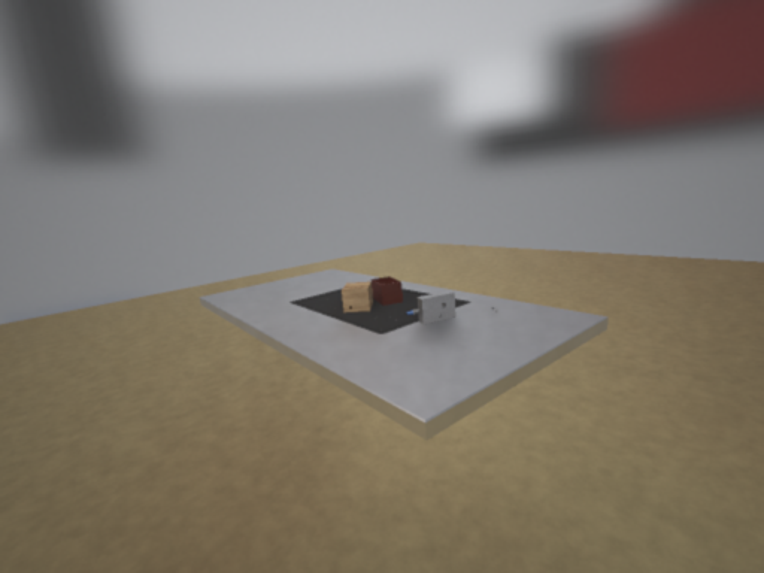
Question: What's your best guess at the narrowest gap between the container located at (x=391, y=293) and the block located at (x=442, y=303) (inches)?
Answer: About 6.9 inches.

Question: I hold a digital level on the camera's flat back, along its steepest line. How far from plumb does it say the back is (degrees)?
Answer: About 13 degrees.

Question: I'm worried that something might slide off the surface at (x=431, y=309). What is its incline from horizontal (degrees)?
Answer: About 89 degrees.

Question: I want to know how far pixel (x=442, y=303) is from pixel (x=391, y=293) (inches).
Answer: About 7.4 inches.

